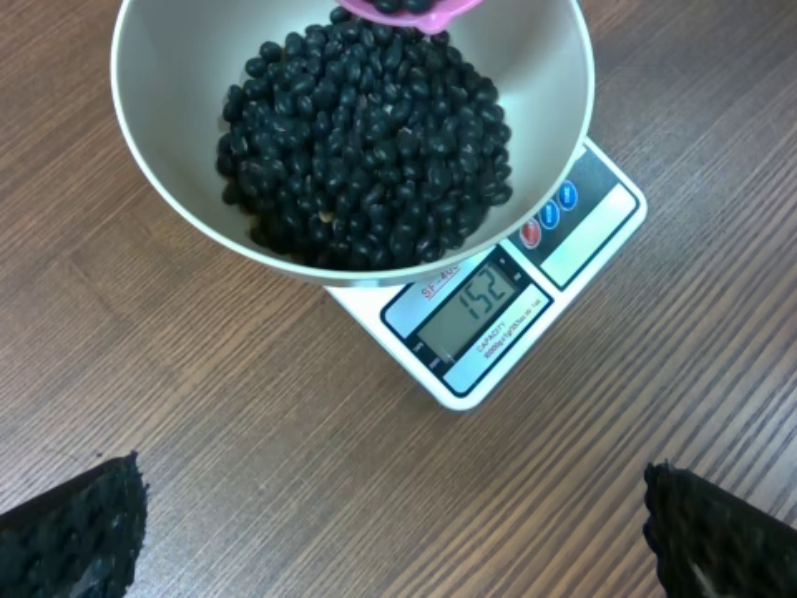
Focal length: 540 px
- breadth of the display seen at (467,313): 2.0 cm
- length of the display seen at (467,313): 5.0 cm
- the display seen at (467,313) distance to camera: 25.6 cm
